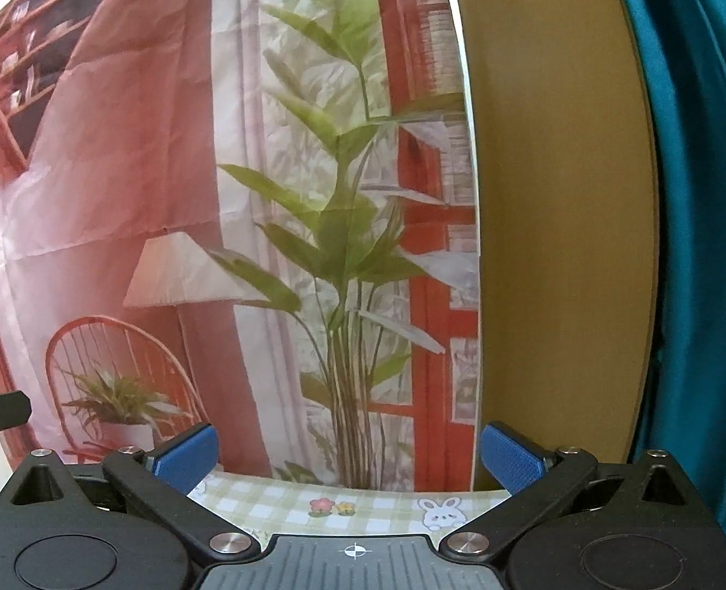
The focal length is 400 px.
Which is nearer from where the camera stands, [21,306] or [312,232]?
[312,232]

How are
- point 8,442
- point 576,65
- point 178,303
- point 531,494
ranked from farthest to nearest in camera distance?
1. point 8,442
2. point 178,303
3. point 576,65
4. point 531,494

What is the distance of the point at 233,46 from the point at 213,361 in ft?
1.81

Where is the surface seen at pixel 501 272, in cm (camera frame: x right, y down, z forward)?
(21.5, -3.7, 60.9)

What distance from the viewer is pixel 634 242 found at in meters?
0.55

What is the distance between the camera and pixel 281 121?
580mm

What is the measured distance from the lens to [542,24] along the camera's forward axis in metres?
0.51

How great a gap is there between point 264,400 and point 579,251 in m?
0.59

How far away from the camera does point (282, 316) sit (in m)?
0.65

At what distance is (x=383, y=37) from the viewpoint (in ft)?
1.77

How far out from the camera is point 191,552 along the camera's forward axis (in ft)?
0.17

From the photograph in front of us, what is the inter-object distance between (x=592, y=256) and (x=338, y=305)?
414mm

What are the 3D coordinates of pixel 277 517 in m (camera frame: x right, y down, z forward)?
(-0.140, 0.366, 0.589)

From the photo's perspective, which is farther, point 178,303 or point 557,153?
point 178,303

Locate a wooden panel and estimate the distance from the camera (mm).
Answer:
(559, 223), 571 mm

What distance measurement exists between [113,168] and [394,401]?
0.65m

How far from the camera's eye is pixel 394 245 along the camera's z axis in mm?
604

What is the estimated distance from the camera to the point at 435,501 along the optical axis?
2.048ft
